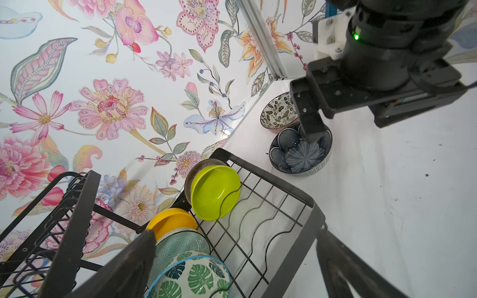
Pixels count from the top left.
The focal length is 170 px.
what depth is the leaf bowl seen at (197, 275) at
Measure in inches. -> The depth is 11.4in.
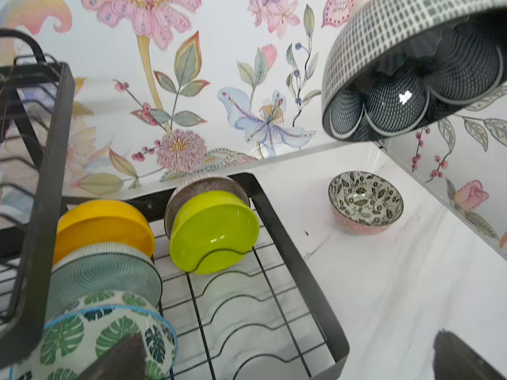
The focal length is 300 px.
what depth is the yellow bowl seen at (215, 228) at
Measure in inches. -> The depth is 16.0in.
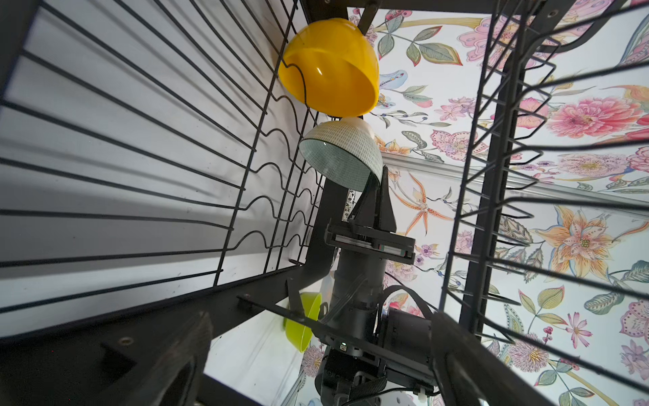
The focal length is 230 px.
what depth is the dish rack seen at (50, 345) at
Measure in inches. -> The depth is 4.1in.
